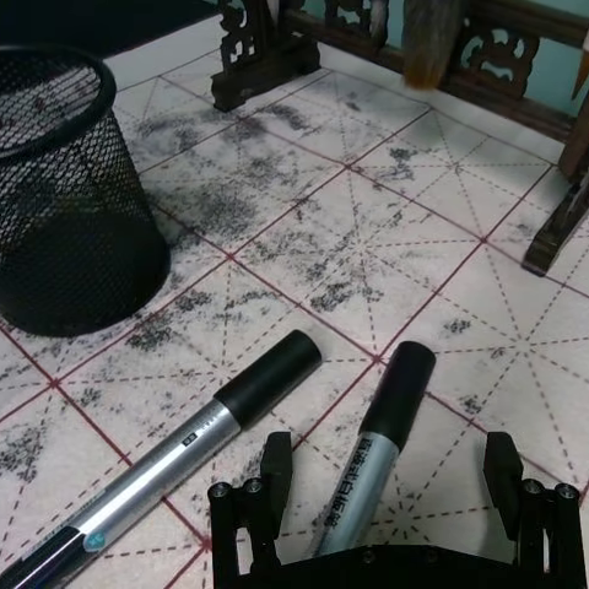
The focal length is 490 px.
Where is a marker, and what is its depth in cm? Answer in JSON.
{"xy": [239, 404], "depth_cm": 19.1}
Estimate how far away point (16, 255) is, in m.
0.186
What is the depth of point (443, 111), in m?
0.361
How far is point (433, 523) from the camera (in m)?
0.178
